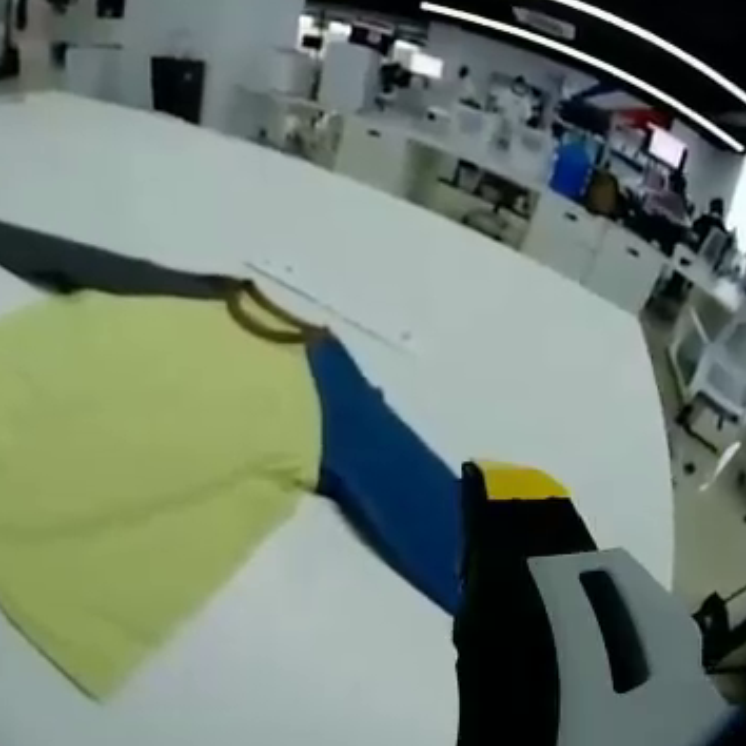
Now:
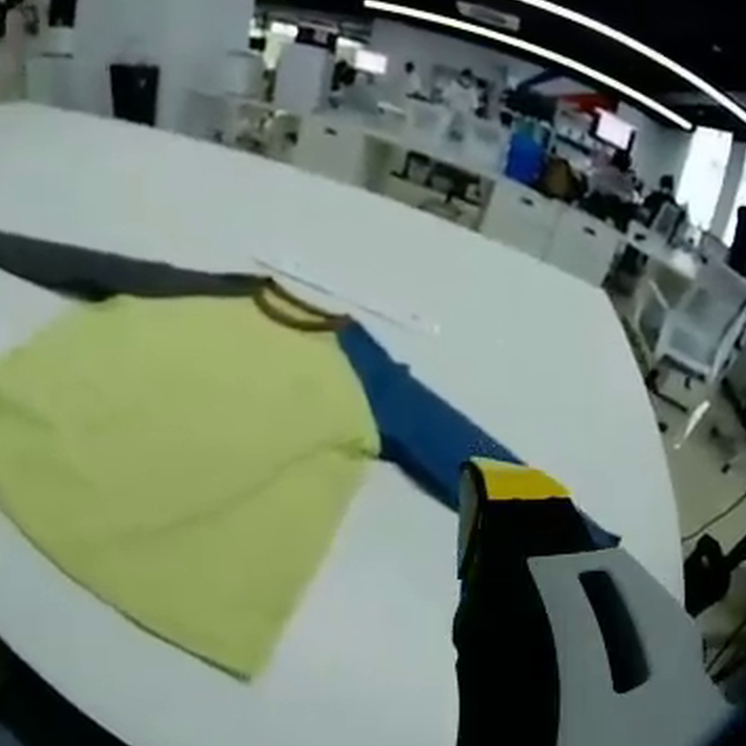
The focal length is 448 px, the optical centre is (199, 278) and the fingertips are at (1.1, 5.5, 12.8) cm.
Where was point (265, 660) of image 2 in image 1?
[121, 683]
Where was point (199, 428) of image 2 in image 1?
[126, 433]
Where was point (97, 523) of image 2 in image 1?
[2, 513]
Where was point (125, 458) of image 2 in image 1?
[45, 454]
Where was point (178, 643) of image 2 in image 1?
[40, 645]
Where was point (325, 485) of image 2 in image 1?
[246, 515]
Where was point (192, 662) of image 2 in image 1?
[50, 667]
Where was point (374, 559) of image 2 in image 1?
[272, 602]
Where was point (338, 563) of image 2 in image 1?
[234, 596]
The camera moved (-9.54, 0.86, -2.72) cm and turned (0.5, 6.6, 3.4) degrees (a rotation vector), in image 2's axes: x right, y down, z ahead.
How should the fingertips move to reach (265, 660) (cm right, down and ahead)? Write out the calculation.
In image 1: (121, 683)
Lens distortion: too large to triangulate
Depth by eye ≈ 20.3 cm
Right of the camera ≈ 4.2 cm
Down from the camera ≈ 24.2 cm
From the fingertips = (right, down, depth) − fingertips = (4.2, 24.2, 20.3) − (1.1, 5.5, 12.8) = (3.1, 18.7, 7.5) cm
Is that point where the fingertips would close? no
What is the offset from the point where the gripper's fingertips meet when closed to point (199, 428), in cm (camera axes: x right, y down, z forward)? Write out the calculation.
In image 1: (126, 433)
Lens distortion: small
With the camera's turn undone = (126, 433) rotated by (-0.5, -6.6, -3.4) degrees = (81, 447)
Shift in x = 81 − 199 = -118 px
Pixels from centre = 81 − 199 = -118 px
Depth = (focal length × move right − pixels from centre × move ahead) ÷ shift = (448 × (-9.54) − (-118) × (-2.72)) ÷ (-118) = (-4273.92 − 320.96) ÷ (-118) = -4594.88 ÷ (-118) = 38.9 cm
Right of the camera ≈ 0.0 cm
Down from the camera ≈ 13.7 cm
From the fingertips = (right, down, depth) − fingertips = (0.0, 13.7, 38.9) − (1.1, 5.5, 12.8) = (-1.1, 8.2, 26.1) cm
Is that point where the fingertips would close? no
